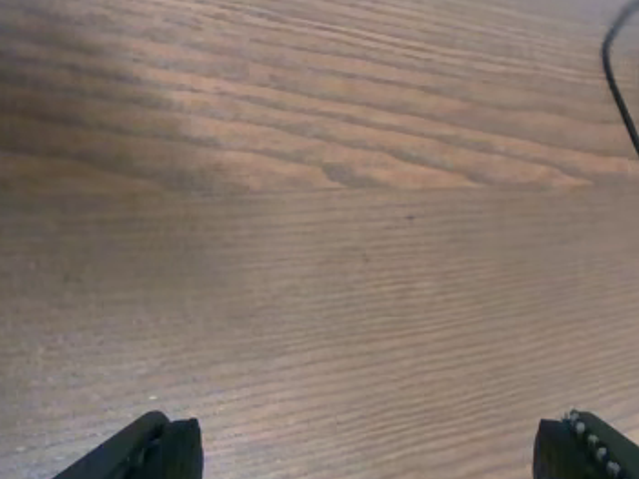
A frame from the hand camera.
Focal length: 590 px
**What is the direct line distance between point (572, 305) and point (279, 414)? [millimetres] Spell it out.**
Two hundred two millimetres

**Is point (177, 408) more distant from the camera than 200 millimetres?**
Yes

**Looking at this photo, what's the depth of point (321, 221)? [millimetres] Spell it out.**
Two hundred eighty-six millimetres

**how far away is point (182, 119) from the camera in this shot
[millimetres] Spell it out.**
Two hundred sixty-six millimetres

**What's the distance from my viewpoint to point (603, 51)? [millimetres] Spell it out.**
Four hundred thirty-nine millimetres

